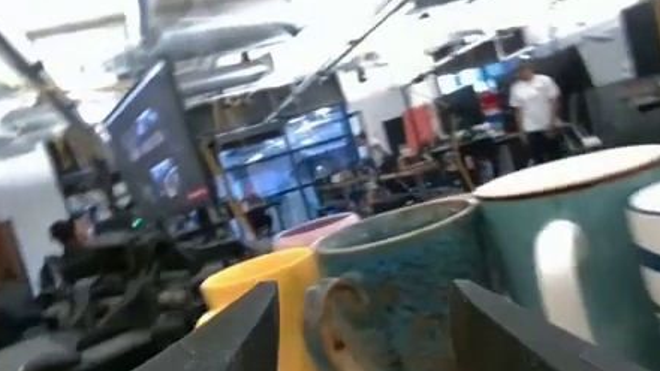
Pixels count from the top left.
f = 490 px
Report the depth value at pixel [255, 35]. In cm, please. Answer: roughly 508.6 cm
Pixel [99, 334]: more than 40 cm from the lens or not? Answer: yep
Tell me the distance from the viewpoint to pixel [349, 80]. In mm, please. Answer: roughly 5420 mm
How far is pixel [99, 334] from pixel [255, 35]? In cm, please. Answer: roughly 488.1 cm
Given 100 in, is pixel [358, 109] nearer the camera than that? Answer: nope
